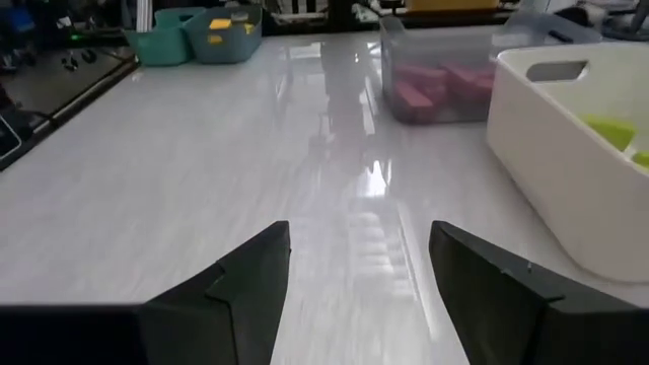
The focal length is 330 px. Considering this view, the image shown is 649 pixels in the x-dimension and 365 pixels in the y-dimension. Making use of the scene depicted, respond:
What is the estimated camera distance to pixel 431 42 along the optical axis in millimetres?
422

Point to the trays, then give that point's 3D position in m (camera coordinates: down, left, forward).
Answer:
[436, 86], at (-0.106, -0.126, 0.365)

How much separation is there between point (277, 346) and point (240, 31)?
485 millimetres

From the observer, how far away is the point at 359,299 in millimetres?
202

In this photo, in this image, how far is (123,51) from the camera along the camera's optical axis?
60.4cm

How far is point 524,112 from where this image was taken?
0.26 metres

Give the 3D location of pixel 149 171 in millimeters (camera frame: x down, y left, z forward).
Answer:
(-10, 160, 304)

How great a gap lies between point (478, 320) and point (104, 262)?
0.797 feet

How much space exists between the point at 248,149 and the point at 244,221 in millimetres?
97

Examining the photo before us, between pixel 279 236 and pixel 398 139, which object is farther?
pixel 398 139

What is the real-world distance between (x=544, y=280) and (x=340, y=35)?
0.62 m

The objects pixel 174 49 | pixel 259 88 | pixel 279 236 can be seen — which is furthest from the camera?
pixel 174 49

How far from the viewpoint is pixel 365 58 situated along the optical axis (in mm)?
514

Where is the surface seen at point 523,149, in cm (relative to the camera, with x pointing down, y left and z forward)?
(-2.6, -16.2, 26.4)

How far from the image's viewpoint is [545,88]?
323 mm

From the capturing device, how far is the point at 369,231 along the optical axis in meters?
0.24

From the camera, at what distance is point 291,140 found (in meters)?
0.34

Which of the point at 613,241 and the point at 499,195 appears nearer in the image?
the point at 613,241
